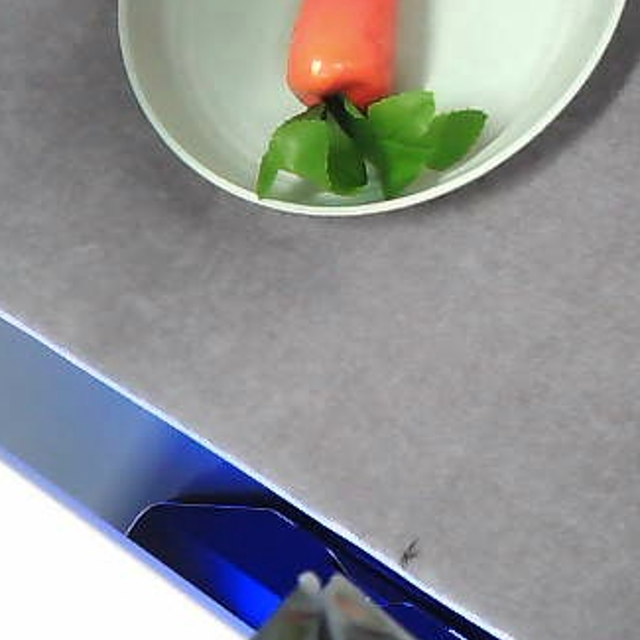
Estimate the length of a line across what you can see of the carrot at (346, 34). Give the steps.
Physical span ≈ 3.7 cm
Endpoints: (294, 31), (394, 37)
Span in the image = √((394 − 294)² + (37 − 31)²) = 100 px
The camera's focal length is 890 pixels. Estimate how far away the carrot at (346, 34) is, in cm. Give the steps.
Depth = focal length × physical span / span in the image = 890 × 3.7 / 100 = 32.9 cm
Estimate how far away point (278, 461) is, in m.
0.342
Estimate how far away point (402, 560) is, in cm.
32.6
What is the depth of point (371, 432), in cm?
33.6
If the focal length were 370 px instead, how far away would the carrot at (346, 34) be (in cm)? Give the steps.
Depth = focal length × physical span / span in the image = 370 × 3.7 / 100 = 13.7 cm
